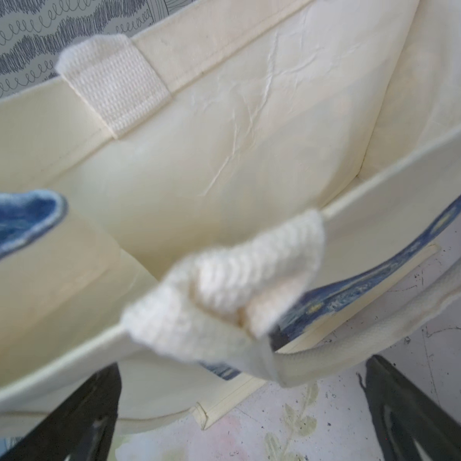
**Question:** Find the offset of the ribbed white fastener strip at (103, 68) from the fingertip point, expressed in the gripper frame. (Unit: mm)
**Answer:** left 60 / up 95 / forward 64

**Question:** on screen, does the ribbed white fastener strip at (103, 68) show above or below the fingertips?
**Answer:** above

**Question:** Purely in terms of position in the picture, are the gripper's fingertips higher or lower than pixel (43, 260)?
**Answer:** lower

